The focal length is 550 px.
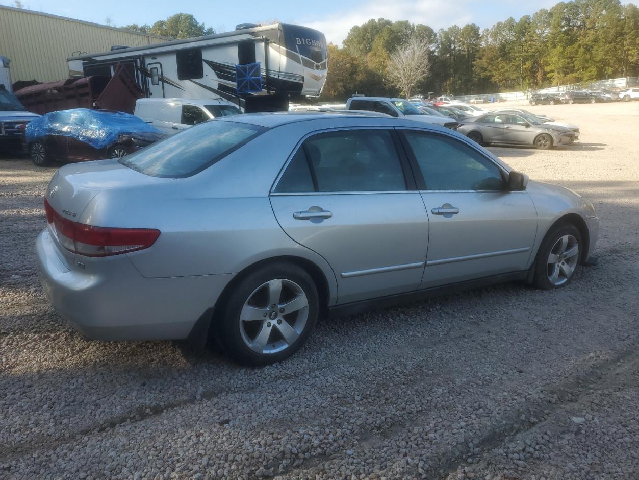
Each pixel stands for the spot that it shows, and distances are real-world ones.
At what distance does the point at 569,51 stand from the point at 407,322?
86.8 m

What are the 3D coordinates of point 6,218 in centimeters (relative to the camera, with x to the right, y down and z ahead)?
(-426, -29, 755)

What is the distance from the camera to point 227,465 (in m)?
2.59

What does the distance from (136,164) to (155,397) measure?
5.35 feet

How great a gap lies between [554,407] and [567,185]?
30.1 ft

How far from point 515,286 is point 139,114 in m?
11.7

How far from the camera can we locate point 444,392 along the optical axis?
3.30 meters

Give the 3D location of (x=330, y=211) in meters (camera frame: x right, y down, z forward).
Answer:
(0.07, -0.18, 3.59)

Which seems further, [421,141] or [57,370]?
[421,141]

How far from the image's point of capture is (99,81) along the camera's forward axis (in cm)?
1683

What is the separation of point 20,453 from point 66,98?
16.5 meters

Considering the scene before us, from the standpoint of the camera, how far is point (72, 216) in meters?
3.13

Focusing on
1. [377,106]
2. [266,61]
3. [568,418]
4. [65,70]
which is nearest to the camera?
[568,418]

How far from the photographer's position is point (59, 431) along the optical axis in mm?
2821

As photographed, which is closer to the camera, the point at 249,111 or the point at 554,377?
the point at 554,377

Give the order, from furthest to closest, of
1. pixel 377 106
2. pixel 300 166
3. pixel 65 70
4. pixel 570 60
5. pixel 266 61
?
pixel 570 60, pixel 65 70, pixel 377 106, pixel 266 61, pixel 300 166

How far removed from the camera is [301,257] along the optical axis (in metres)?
3.47

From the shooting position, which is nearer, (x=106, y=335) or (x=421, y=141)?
(x=106, y=335)

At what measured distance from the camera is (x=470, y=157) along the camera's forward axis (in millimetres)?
4532

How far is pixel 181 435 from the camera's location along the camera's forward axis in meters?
2.82

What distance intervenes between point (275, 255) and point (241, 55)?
1327cm

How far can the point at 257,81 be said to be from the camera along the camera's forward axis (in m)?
15.0

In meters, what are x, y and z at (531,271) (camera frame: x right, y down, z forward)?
(1.89, 0.28, 4.92)
